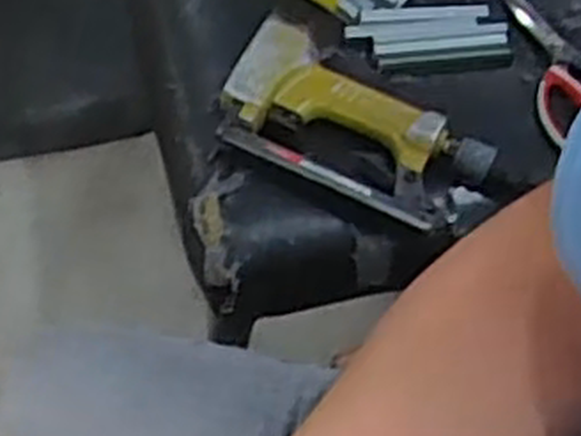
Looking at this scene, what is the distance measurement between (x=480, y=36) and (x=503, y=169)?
0.140m

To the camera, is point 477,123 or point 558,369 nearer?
point 558,369

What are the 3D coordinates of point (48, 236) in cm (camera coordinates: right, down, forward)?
(-30.5, 2.4, 125.0)

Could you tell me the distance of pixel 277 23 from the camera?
2.568 feet

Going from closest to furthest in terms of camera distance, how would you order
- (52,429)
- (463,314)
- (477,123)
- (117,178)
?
1. (463,314)
2. (52,429)
3. (477,123)
4. (117,178)

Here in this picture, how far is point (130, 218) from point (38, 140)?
0.793 feet

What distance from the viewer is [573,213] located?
416 millimetres

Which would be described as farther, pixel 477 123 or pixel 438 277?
pixel 477 123

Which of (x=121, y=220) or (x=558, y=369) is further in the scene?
(x=121, y=220)

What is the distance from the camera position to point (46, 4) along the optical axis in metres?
1.461

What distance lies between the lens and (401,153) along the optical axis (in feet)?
2.481

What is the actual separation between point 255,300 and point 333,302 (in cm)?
6.2

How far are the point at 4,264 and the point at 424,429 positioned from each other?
88.4cm

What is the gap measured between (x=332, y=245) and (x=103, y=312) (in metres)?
0.545

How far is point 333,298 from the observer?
0.793m

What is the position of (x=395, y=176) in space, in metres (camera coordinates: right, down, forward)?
(0.078, -0.031, 0.758)

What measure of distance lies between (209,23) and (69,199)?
0.454 meters

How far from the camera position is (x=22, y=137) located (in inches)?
55.64

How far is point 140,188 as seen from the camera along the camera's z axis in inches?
49.46

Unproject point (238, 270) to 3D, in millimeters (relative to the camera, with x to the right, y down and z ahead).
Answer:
(-39, 38, 738)

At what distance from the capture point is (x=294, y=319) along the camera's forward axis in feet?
2.607

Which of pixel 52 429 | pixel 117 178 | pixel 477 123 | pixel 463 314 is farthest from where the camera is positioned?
pixel 117 178

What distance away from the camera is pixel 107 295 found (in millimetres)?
1252
